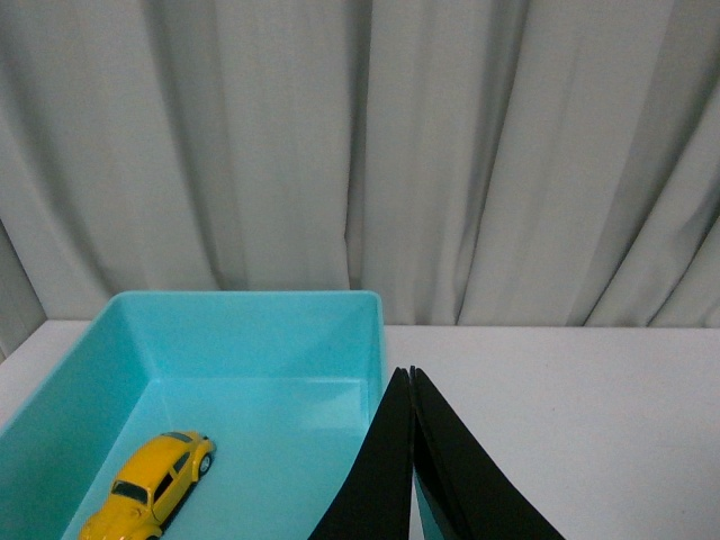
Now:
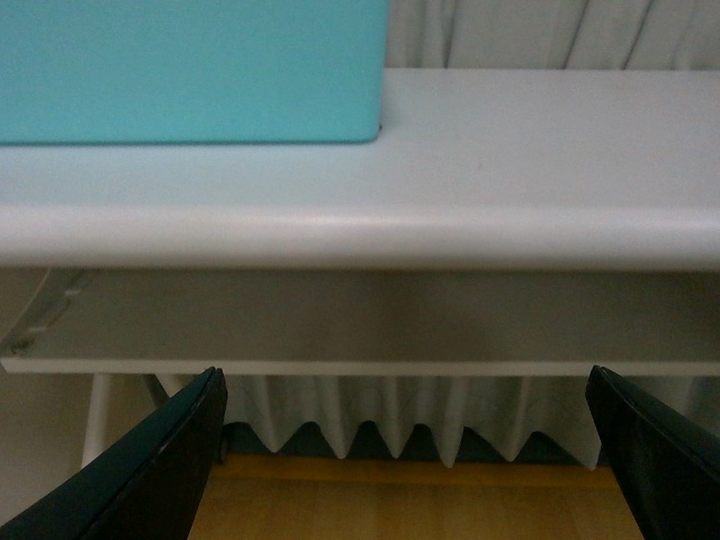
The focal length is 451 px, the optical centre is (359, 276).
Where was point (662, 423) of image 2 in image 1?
on the gripper
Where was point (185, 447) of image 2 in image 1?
on the gripper
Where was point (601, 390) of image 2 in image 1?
on the gripper
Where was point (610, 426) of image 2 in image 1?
on the gripper
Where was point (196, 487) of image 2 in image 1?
on the gripper
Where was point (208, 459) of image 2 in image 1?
on the gripper
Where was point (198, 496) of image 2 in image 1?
on the gripper
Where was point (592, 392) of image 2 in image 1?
on the gripper
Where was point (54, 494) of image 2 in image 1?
on the gripper
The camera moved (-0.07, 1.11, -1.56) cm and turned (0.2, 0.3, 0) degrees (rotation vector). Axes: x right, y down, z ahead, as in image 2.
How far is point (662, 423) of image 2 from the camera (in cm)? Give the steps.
Match in image 1: it moves with the camera, so can't triangulate
Depth ~ 7.8 cm
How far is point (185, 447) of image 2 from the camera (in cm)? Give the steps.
Match in image 1: it moves with the camera, so can't triangulate
Depth ~ 8.0 cm
